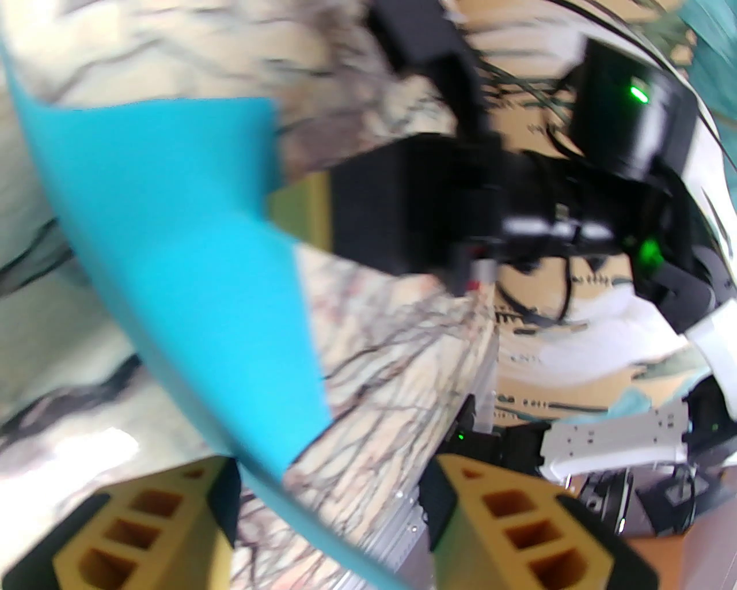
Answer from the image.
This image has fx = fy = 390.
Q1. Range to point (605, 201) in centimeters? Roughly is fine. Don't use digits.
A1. Sixteen centimetres.

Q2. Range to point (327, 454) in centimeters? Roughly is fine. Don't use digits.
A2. Twenty-four centimetres.

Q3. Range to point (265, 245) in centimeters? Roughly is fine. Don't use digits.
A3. Nineteen centimetres.

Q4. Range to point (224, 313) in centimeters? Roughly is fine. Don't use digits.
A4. Seventeen centimetres.

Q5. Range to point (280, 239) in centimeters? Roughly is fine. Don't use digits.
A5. Nineteen centimetres.

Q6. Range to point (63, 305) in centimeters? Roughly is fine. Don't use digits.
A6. Eleven centimetres.

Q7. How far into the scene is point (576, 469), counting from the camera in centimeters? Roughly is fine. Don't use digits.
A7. Thirty-three centimetres.

